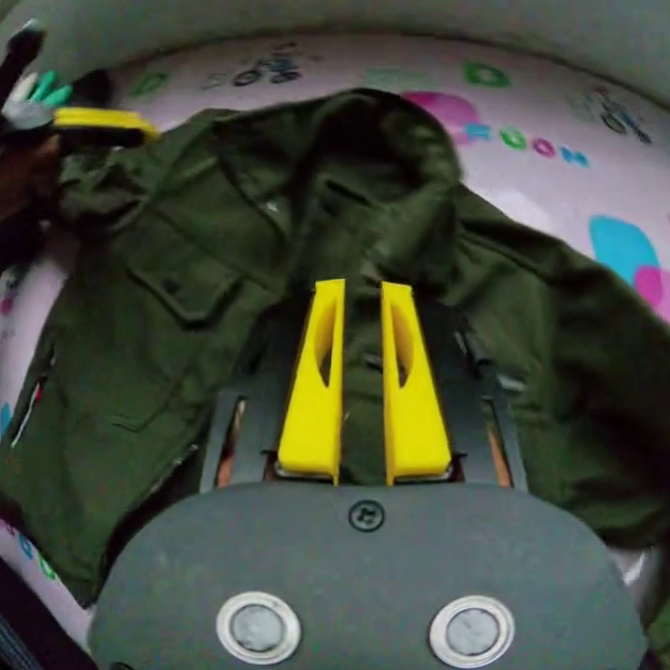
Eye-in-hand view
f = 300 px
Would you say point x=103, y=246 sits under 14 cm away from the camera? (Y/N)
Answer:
N
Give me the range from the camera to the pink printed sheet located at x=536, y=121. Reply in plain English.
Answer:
The depth of the pink printed sheet located at x=536, y=121 is 27.5 cm.
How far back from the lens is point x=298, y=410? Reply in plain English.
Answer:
Point x=298, y=410 appears at a camera distance of 7.2 cm.
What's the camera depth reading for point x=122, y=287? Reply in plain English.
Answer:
The estimated depth of point x=122, y=287 from the camera is 26.7 cm.
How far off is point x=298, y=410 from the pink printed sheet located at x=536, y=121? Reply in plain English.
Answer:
The estimated distance from point x=298, y=410 to the pink printed sheet located at x=536, y=121 is 45.9 cm.
